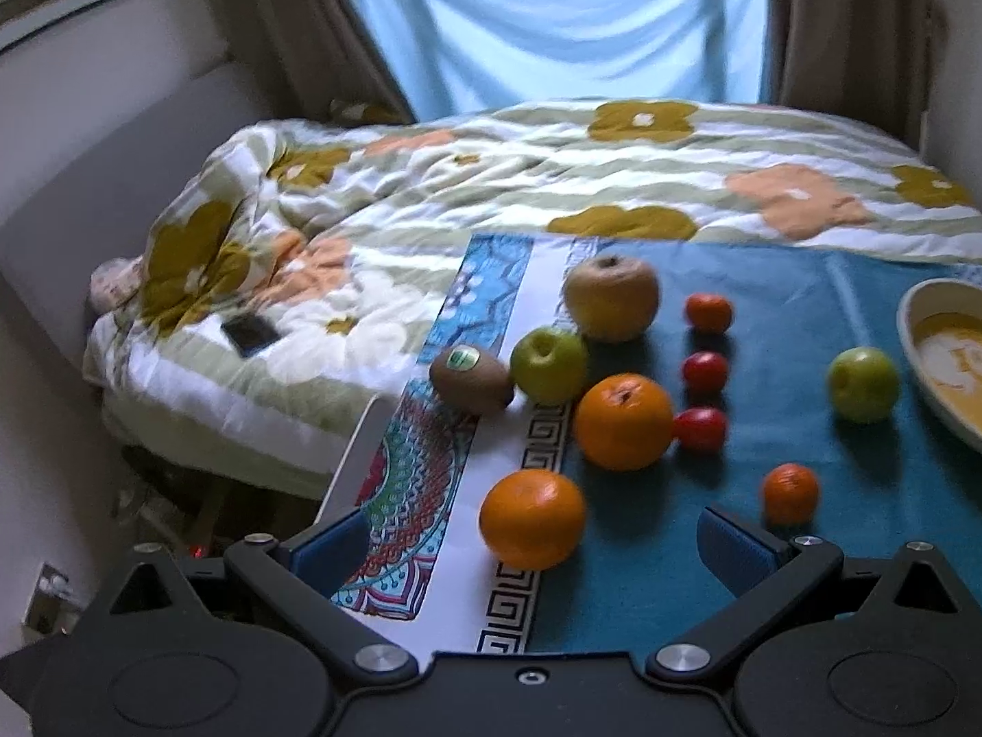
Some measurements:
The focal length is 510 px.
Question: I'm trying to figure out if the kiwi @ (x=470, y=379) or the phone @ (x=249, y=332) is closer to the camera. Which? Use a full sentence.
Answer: Between the kiwi @ (x=470, y=379) and the phone @ (x=249, y=332), the one that comes first in depth is the kiwi.

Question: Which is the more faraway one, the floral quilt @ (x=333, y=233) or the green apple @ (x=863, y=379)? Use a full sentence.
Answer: Looking at the floral quilt @ (x=333, y=233) and the green apple @ (x=863, y=379), the one further back is the floral quilt.

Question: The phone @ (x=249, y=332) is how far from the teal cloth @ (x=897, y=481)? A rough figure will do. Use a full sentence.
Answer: The real-world distance between the teal cloth @ (x=897, y=481) and the phone @ (x=249, y=332) is approximately 92 cm.

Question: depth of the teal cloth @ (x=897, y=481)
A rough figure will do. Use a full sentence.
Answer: Seen from the camera, the teal cloth @ (x=897, y=481) lies at a depth of 27 cm.

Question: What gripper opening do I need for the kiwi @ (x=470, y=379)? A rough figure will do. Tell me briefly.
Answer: Edge to edge, the kiwi @ (x=470, y=379) spans 6 cm.

